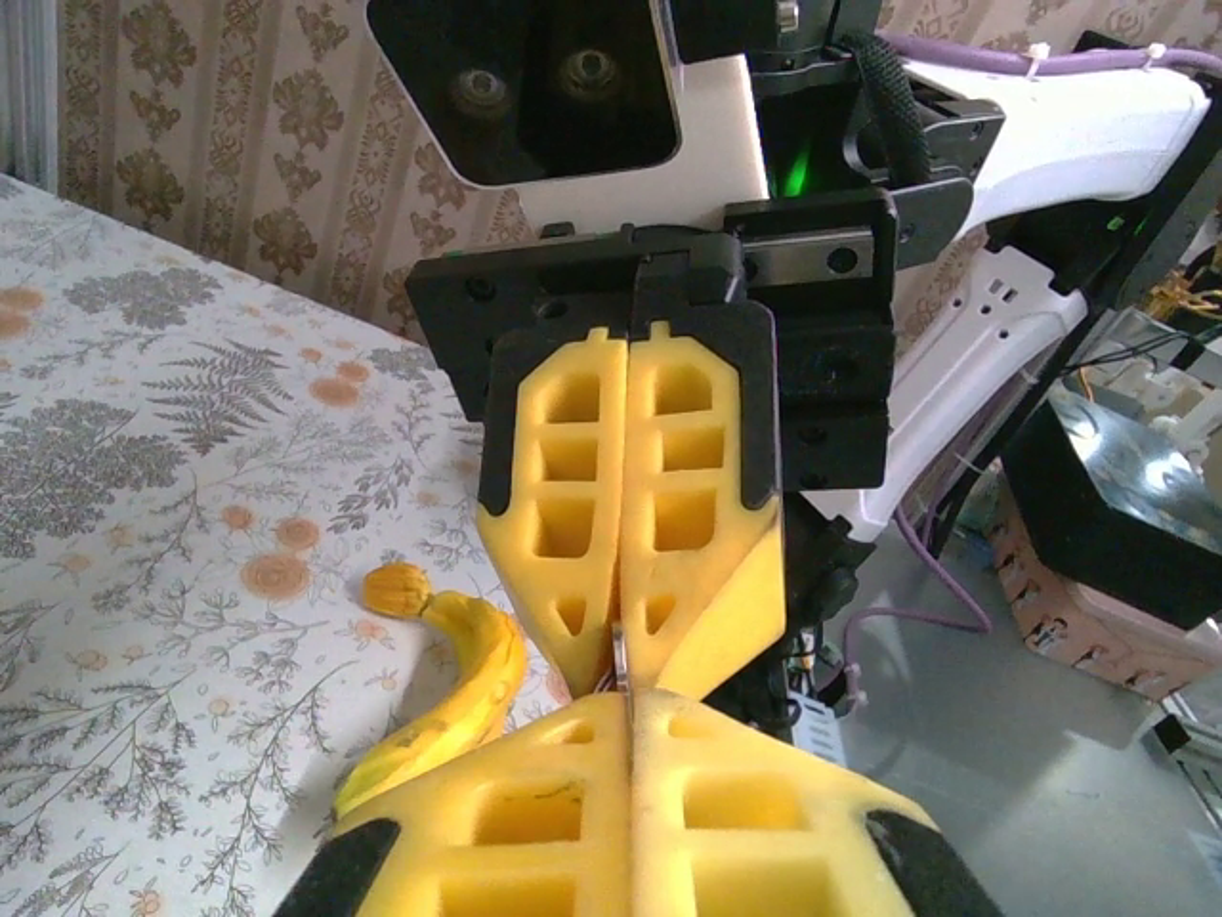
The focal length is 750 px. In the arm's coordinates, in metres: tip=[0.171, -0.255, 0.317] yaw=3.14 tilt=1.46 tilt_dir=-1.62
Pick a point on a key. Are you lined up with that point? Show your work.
Key: pixel (621, 661)
Spot straight below the gripper: below the image
Error right in the image ≈ 0.001 m
Error up in the image ≈ 0.018 m
Image right, in the arm's axes = (cos(yaw), sin(yaw)) = (cos(3.14), sin(3.14)) = (-1.000, 0.002)
Image up, in the arm's axes = (-sin(yaw), cos(yaw)) = (-0.002, -1.000)
Move = error right × image right + error up × image up = 0.001 × (-1.000, 0.002) + 0.018 × (-0.002, -1.000) = (-0.001, -0.018) m
Goal = tip + move = (0.171, -0.255) + (-0.001, -0.018) = (0.170, -0.273) m
Distance to move = √((-0.001)² + (-0.018)²) = 0.018 m
Lined up (within 0.02 m)? 0.018 < 0.02, so yes
